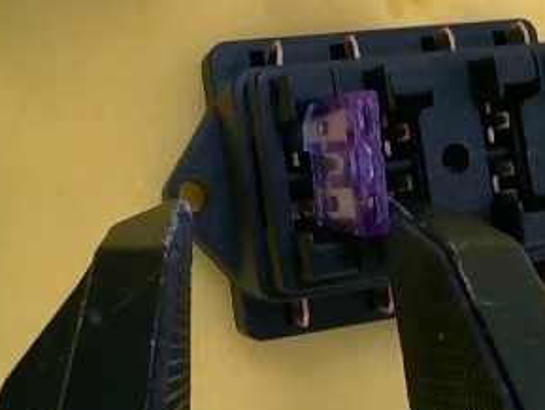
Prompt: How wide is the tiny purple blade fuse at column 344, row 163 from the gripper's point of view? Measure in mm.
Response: Roughly 12 mm

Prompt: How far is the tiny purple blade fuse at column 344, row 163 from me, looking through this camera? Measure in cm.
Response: Roughly 11.5 cm

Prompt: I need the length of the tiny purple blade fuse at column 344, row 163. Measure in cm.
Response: Roughly 2.2 cm

